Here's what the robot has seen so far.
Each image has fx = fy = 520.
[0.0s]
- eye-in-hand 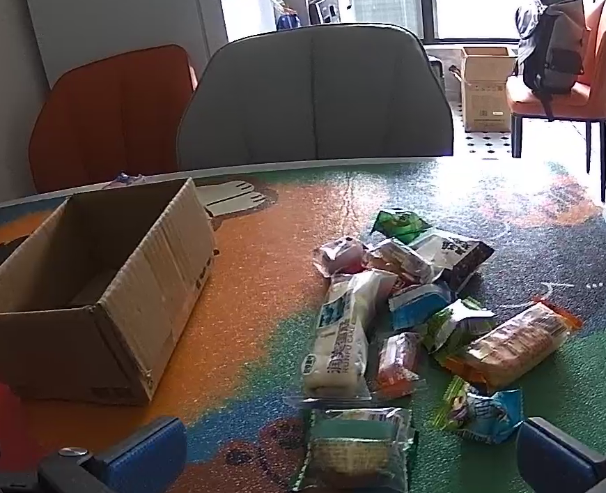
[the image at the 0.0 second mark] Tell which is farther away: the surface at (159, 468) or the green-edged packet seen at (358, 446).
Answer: The green-edged packet seen at (358, 446)
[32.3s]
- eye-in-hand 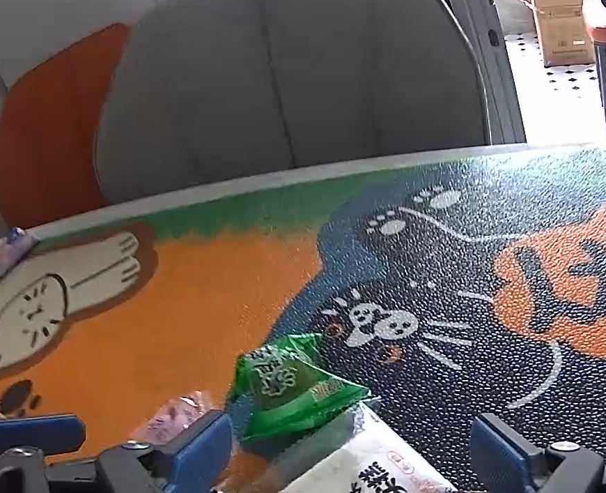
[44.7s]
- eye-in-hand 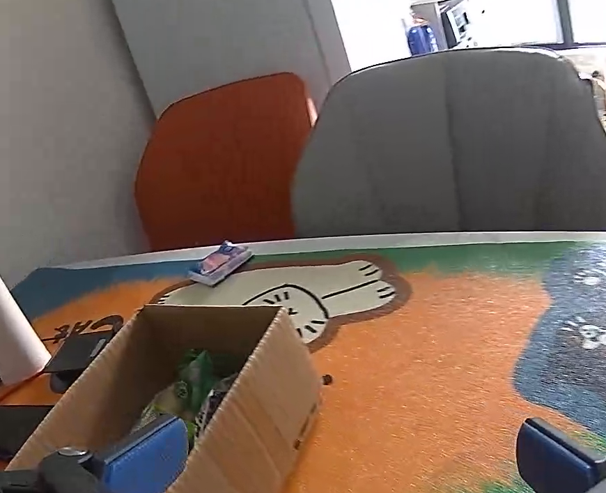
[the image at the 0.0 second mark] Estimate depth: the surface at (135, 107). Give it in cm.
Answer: 108 cm
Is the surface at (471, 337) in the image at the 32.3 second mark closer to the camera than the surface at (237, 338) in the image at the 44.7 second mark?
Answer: Yes
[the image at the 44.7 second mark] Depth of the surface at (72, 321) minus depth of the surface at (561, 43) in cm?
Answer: -197 cm
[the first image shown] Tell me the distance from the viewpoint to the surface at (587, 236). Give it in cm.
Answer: 48 cm
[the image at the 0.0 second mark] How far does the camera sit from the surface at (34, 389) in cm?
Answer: 38 cm
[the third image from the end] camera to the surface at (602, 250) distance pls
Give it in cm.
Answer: 45 cm
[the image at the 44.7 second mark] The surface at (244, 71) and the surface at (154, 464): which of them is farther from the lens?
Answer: The surface at (244, 71)
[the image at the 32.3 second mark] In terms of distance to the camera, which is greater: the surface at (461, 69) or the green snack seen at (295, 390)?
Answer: The surface at (461, 69)
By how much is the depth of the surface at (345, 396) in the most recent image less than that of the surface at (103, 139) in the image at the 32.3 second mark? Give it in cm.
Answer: 20 cm
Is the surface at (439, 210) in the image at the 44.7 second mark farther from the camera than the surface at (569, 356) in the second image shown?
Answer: Yes
